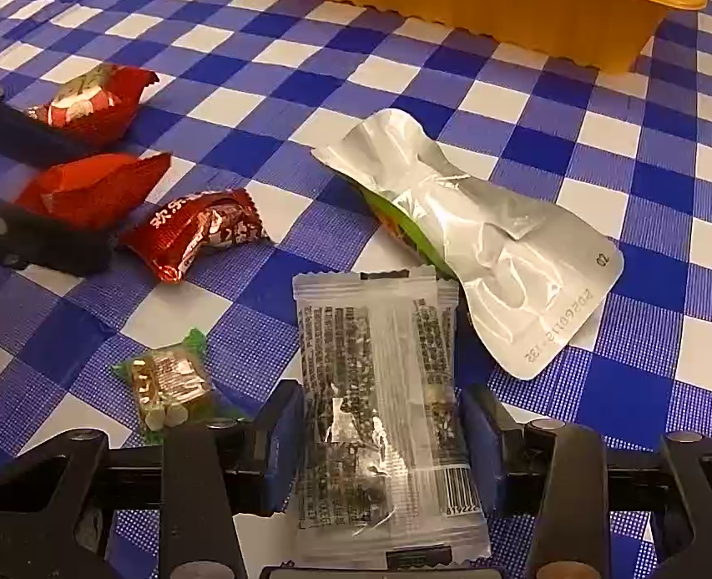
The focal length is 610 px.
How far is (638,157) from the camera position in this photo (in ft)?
0.817

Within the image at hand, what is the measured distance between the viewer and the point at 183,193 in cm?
23.9

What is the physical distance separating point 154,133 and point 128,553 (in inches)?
7.37

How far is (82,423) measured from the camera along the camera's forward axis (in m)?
0.171

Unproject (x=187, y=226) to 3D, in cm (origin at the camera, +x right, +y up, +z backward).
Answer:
(-5.7, 2.1, -20.6)

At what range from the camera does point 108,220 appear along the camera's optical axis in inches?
8.06

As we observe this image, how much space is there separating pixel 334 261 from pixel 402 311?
0.062 m

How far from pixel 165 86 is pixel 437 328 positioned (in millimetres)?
214

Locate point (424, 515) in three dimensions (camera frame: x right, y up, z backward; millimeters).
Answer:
(14, -46, -121)

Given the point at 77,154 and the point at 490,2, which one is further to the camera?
the point at 490,2

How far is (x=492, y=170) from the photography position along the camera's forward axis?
0.244 metres

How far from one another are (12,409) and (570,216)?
187 mm

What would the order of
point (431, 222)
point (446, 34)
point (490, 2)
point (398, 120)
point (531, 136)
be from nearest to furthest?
point (431, 222)
point (398, 120)
point (531, 136)
point (490, 2)
point (446, 34)

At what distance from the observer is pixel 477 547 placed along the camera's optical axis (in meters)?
0.118

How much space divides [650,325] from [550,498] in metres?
0.138

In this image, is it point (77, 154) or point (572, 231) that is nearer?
point (572, 231)

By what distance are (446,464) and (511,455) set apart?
3.1 cm

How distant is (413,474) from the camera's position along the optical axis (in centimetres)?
12.6

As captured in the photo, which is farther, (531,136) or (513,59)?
(513,59)

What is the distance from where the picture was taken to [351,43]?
0.316 meters

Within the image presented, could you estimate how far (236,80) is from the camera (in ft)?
0.963

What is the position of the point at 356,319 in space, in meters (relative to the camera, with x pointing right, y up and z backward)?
(0.000, -0.007, -0.155)

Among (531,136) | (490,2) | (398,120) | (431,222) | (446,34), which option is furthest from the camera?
(446,34)
